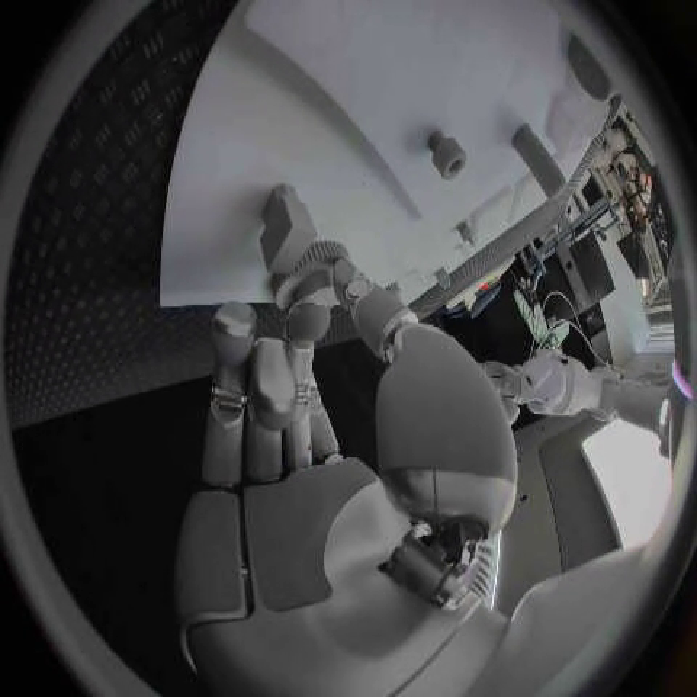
Pixel x=301, y=279 is at a depth of 11.9 cm.
The z-distance from the camera to pixel x=202, y=296 is 9.8 cm.
The range from the camera to pixel x=318, y=283 is 11.9 cm.
Pixel x=407, y=218 appears at a camera distance of 12.8 cm.
The depth of pixel x=479, y=211 is 15.0 cm.
The image puts pixel x=318, y=153 at a depth of 6.3 cm.
